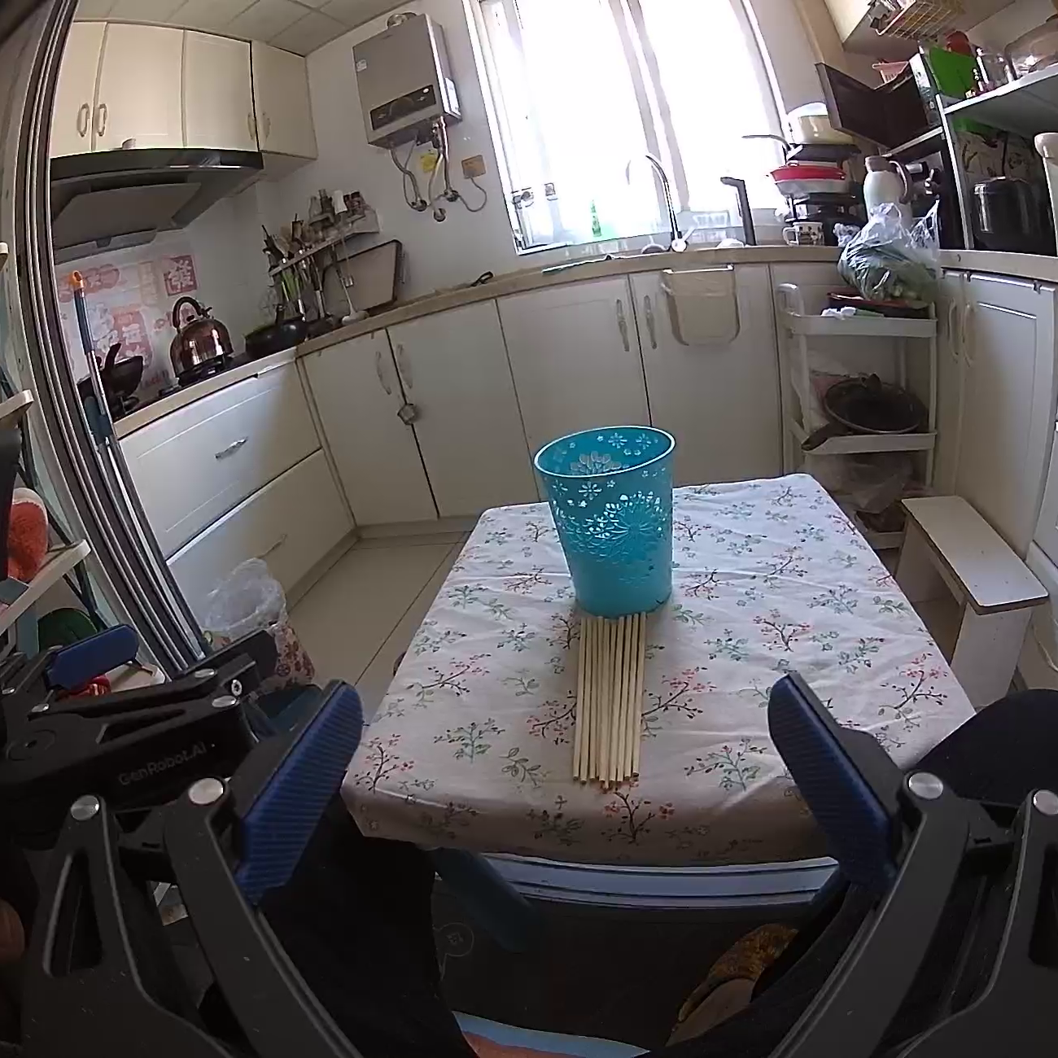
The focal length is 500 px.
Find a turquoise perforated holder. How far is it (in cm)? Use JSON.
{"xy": [608, 483], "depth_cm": 40.1}
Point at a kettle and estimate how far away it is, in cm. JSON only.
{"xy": [201, 343], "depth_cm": 123.6}
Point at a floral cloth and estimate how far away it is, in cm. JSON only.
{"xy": [464, 754], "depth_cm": 35.8}
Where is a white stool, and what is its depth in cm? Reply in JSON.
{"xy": [952, 548], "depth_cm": 69.8}
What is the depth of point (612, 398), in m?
1.331
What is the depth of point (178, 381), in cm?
129.5
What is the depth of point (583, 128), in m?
1.379
